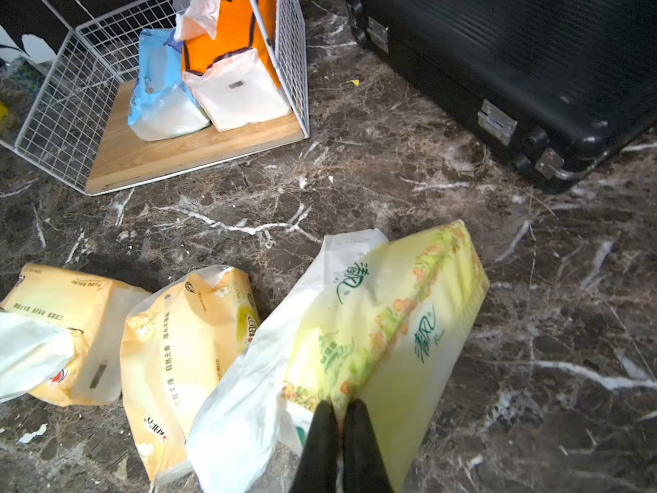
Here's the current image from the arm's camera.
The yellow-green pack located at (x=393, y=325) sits 10.6 centimeters from the camera.
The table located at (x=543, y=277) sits 20.0 centimeters from the camera.
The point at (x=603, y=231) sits 20.0 centimeters from the camera.
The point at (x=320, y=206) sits 27.4 centimeters from the camera.
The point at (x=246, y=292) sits 23.6 centimeters from the camera.
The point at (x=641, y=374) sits 16.5 centimeters from the camera.
